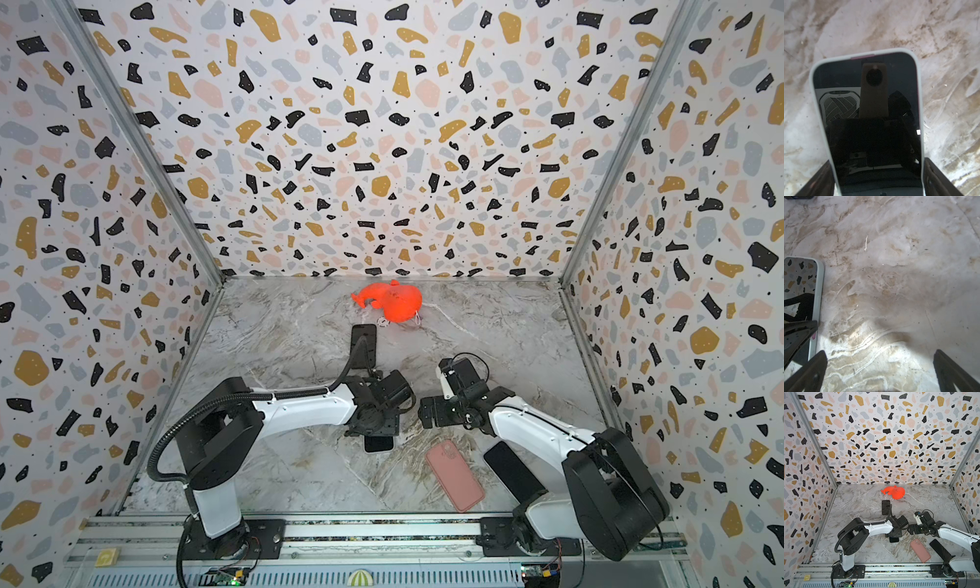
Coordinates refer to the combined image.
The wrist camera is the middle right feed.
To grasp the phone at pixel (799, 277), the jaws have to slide left.
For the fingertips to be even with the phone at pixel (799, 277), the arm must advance 9.4 centimetres.
